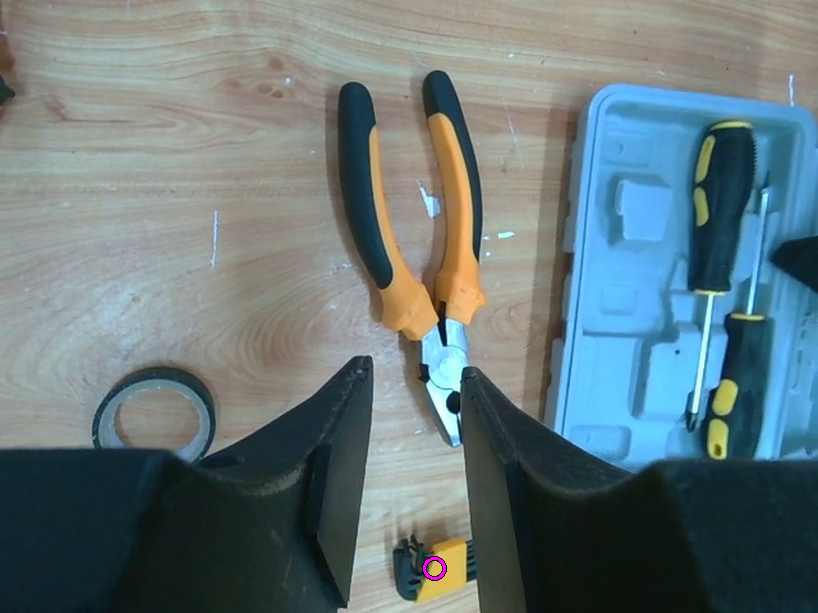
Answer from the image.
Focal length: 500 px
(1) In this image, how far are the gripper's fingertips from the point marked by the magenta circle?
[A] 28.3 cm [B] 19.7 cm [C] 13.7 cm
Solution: C
